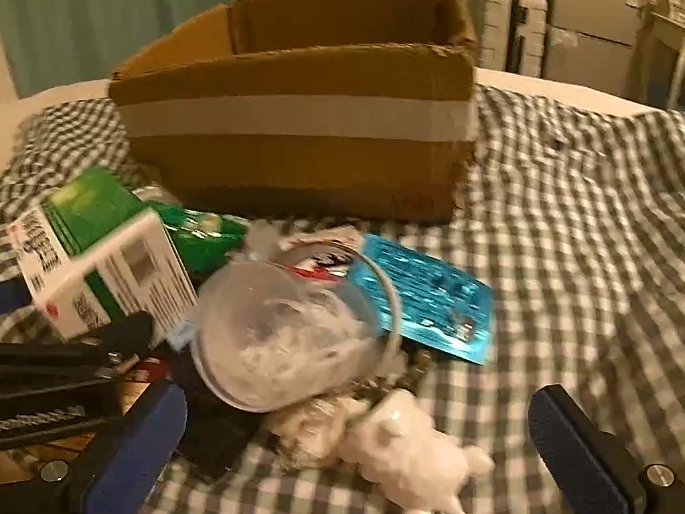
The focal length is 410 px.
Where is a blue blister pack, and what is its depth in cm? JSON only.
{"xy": [427, 295], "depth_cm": 25.9}
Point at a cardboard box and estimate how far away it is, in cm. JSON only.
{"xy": [300, 131], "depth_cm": 27.0}
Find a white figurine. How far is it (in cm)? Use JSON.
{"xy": [420, 462], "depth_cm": 17.4}
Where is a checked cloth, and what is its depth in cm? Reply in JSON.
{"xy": [628, 298], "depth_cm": 26.6}
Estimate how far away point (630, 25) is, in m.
1.255
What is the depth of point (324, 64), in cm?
23.3
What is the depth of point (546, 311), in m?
0.258
